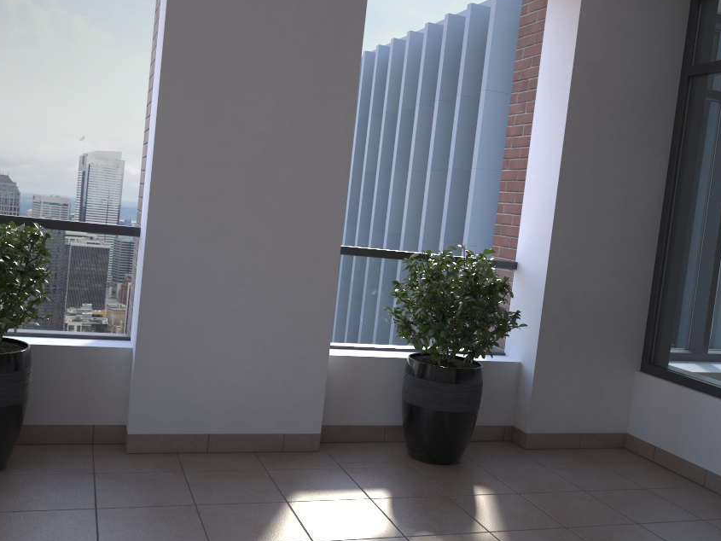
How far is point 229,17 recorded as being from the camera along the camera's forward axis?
3.68 m

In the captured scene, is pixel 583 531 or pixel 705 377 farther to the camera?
pixel 705 377

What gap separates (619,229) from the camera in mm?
4627

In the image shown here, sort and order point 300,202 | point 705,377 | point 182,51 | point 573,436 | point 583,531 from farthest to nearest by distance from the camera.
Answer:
point 573,436 > point 705,377 > point 300,202 > point 182,51 > point 583,531

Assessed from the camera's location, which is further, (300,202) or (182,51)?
(300,202)

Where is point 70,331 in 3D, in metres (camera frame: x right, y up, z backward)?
(-1.50, -0.32, -3.91)

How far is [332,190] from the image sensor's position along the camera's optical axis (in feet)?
13.0

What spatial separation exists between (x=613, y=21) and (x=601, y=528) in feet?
9.35

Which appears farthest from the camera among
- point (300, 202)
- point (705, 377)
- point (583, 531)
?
point (705, 377)

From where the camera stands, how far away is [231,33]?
145 inches

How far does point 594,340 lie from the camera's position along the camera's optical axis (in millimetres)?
4655

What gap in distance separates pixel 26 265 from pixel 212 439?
1.26 metres

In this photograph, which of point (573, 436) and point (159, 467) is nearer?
point (159, 467)

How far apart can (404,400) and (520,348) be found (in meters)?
0.95

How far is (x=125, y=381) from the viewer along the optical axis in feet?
12.6

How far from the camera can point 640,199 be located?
4.66 meters

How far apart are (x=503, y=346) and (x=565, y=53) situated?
1829 mm

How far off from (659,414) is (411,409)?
1.61 meters

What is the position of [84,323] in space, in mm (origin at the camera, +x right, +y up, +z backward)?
(-1432, -277, -3933)

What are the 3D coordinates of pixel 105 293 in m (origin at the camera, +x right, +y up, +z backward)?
(-1.33, -0.12, -3.95)

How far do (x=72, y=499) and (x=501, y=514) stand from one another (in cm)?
188

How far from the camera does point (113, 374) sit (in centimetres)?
382

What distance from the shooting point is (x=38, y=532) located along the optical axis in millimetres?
2823
